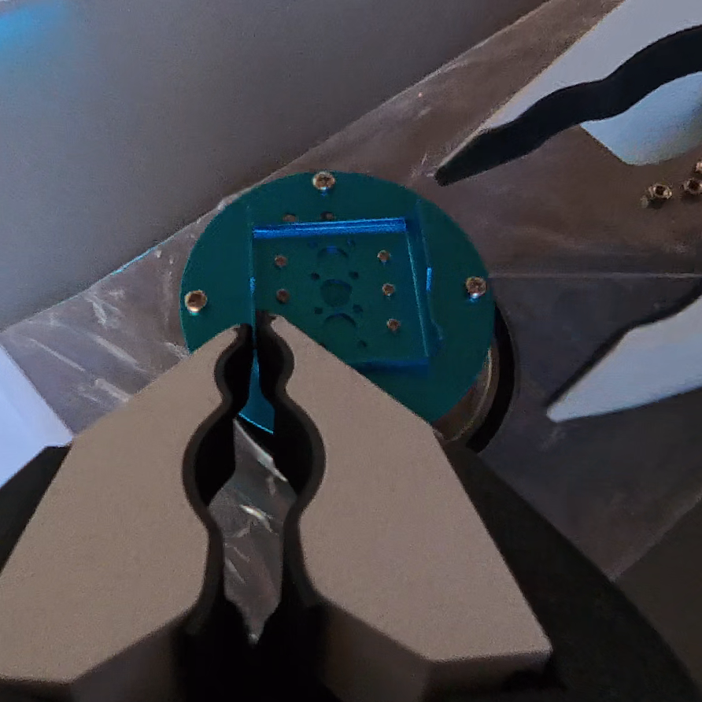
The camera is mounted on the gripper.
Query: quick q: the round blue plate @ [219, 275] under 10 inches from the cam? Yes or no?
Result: yes
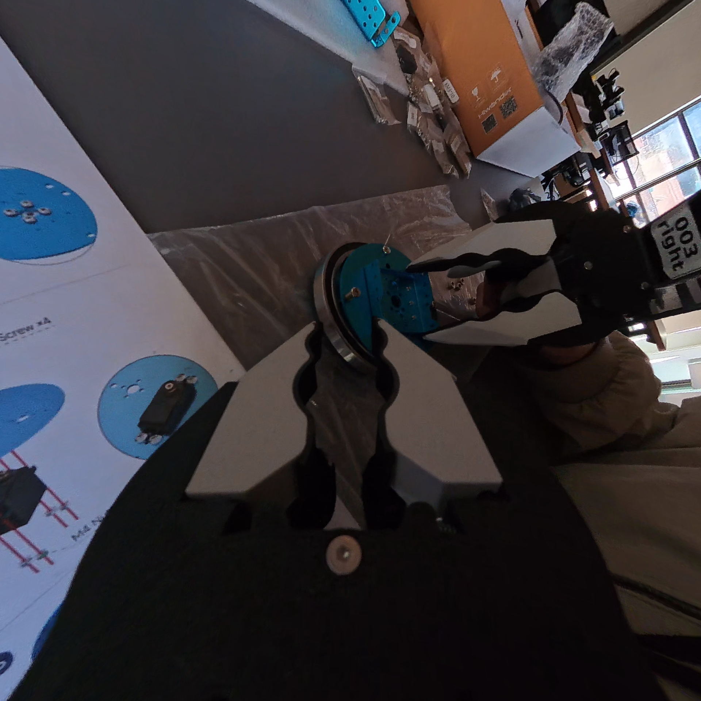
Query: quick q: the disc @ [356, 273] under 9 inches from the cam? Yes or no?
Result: yes
